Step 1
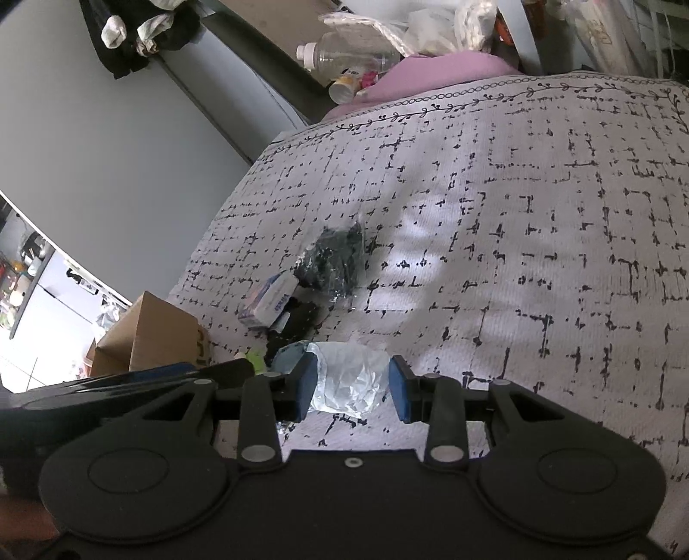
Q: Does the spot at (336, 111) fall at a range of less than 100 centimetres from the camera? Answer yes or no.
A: Yes
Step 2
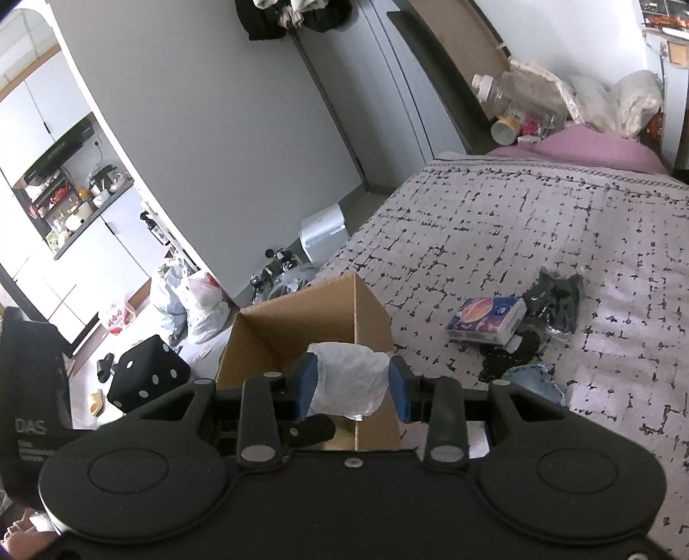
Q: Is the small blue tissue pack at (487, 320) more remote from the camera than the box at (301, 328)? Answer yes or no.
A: No
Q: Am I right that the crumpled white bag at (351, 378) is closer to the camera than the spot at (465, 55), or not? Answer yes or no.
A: Yes
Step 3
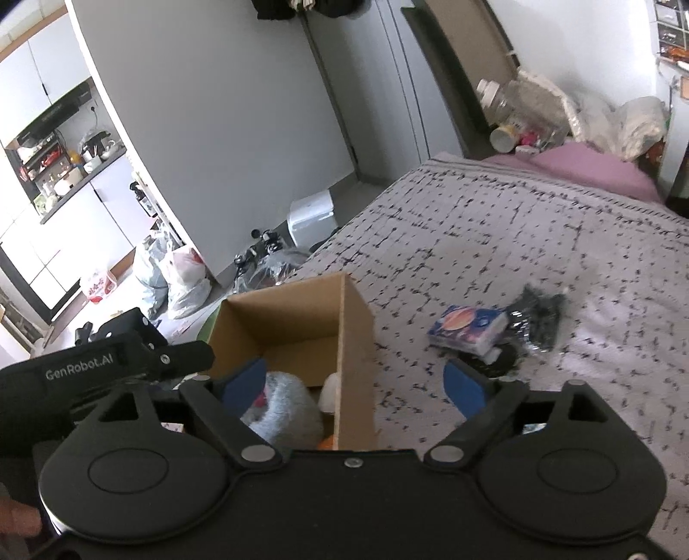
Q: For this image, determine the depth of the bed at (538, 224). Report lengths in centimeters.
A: 39.6
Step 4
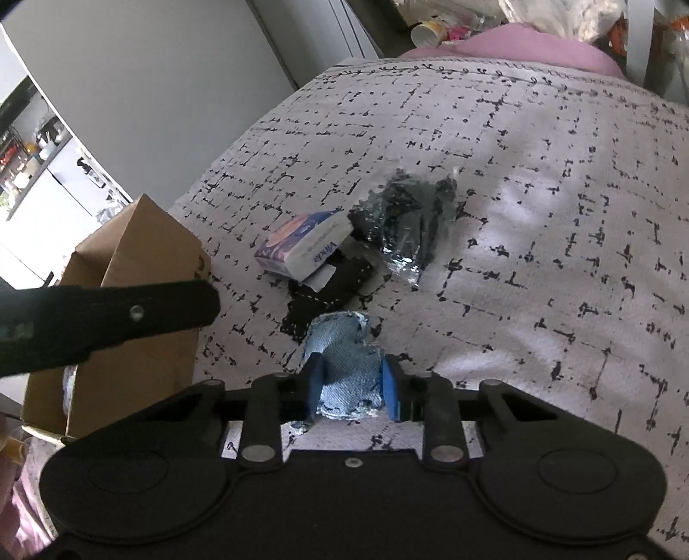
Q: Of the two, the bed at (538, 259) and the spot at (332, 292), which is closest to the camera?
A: bed at (538, 259)
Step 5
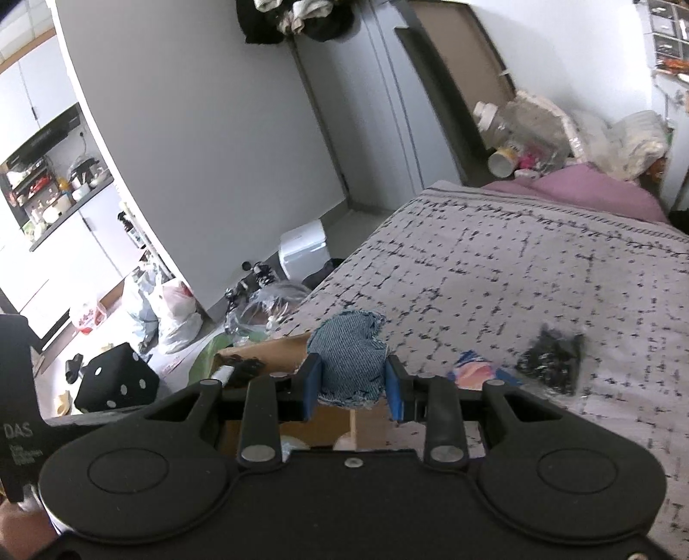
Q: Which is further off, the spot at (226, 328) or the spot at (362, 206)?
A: spot at (362, 206)
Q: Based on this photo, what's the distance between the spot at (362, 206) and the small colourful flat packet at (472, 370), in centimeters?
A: 144.1
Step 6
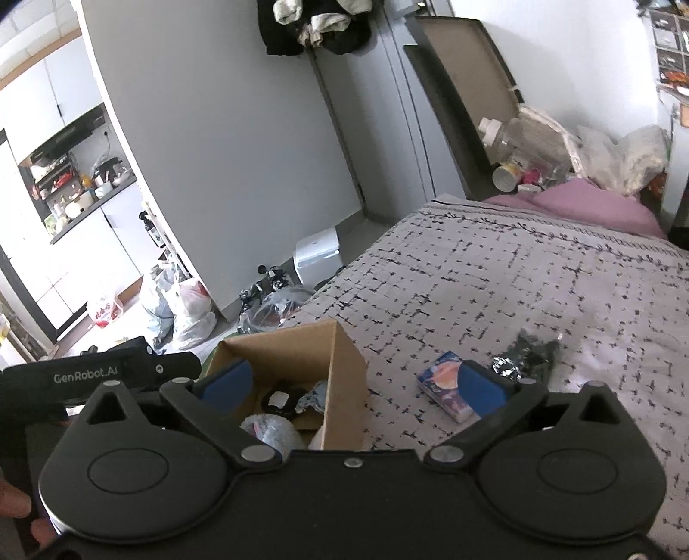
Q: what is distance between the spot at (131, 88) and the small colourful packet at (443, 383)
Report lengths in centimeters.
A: 135.3
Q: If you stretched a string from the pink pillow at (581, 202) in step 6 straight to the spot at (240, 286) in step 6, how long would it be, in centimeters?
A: 133.2
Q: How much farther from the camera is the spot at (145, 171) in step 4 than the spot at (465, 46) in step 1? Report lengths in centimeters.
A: 59.2
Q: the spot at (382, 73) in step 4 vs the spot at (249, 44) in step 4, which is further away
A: spot at (249, 44) in step 4
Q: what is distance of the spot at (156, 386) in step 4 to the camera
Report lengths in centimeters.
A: 18.3
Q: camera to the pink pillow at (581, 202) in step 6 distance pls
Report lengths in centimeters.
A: 47.7
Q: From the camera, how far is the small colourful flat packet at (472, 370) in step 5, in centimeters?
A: 28.9
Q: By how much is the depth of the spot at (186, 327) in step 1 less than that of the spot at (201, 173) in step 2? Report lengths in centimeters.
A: 82.0
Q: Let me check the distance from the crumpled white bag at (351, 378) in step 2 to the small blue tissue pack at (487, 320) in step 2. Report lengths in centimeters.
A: 19.2
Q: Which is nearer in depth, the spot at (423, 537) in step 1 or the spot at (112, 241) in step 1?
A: spot at (423, 537) in step 1
